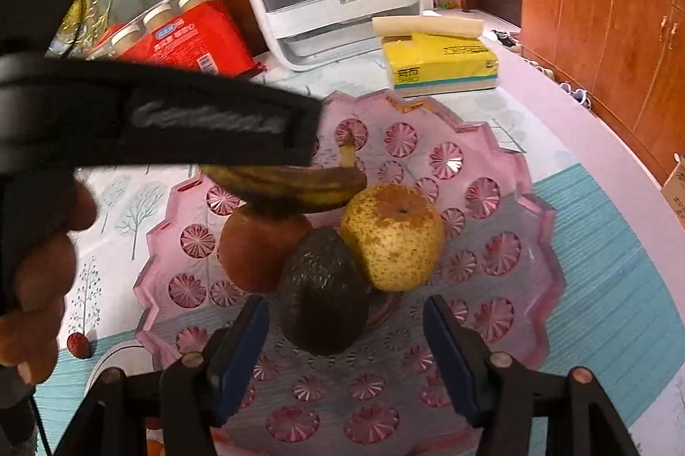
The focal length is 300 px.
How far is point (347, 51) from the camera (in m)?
0.418
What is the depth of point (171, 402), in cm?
5.4
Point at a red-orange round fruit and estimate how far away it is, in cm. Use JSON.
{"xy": [255, 243], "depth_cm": 18.2}
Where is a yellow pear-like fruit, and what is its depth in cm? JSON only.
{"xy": [392, 230], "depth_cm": 16.4}
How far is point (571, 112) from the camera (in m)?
0.275
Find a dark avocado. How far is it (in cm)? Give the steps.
Location: (324, 292)
Edge pixels: (278, 287), (368, 294)
Size in the image = √((368 − 278)² + (294 − 287)²) = 90 px
True size ≈ 4.9 cm
Distance = focal length × true size ÷ size in the image = 300 × 4.9 ÷ 90 = 16.3 cm
